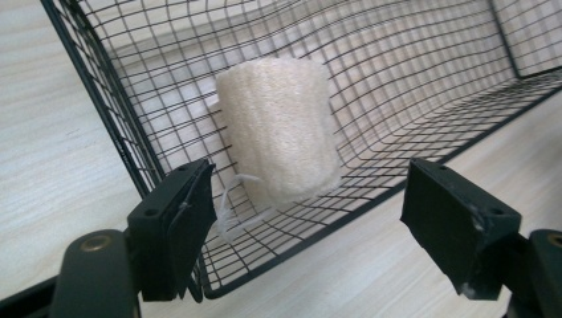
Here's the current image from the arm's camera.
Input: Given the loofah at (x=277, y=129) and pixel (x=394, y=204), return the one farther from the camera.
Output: Pixel (x=394, y=204) sits farther back.
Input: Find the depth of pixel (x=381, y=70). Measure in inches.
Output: Close to 9.7 inches.
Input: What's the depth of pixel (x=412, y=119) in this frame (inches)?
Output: Pixel (x=412, y=119) sits about 10.0 inches away.
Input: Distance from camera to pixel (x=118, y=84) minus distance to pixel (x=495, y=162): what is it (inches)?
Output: About -4.3 inches.
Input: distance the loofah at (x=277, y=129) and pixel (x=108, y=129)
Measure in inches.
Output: Roughly 2.9 inches.
